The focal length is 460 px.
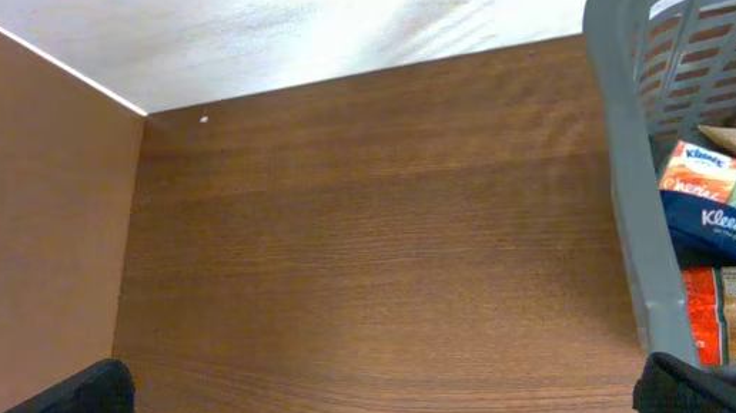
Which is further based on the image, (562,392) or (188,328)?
(188,328)

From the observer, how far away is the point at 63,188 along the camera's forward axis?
61.2 centimetres

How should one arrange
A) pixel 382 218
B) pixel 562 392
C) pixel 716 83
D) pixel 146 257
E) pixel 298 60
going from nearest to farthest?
pixel 716 83, pixel 562 392, pixel 382 218, pixel 298 60, pixel 146 257

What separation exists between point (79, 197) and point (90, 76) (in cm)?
16.2

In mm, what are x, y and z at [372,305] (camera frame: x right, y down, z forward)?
(7, 112, 523)

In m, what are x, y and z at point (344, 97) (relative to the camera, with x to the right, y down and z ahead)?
(-0.029, -0.143, 0.617)

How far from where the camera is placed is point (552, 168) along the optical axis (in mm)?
493

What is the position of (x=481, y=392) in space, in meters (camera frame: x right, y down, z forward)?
(0.115, 0.189, 0.456)

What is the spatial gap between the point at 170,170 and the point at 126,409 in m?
0.66

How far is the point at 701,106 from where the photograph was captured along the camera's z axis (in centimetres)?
37.0

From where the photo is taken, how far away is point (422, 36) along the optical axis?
0.54 meters

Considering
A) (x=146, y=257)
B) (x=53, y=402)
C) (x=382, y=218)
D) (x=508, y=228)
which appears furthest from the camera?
(x=146, y=257)

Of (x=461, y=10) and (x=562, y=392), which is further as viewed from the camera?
(x=461, y=10)

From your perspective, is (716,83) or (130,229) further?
(130,229)

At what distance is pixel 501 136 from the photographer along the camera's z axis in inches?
20.66

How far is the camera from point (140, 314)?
0.64 metres

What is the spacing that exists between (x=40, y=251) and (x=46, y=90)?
200mm

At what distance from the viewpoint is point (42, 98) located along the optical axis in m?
0.60

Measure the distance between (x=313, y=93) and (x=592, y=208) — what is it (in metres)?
0.38

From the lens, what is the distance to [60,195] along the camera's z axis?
1.993 ft

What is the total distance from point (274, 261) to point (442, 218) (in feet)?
0.71

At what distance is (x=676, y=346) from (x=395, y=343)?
13.56 inches

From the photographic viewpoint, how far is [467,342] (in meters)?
0.47
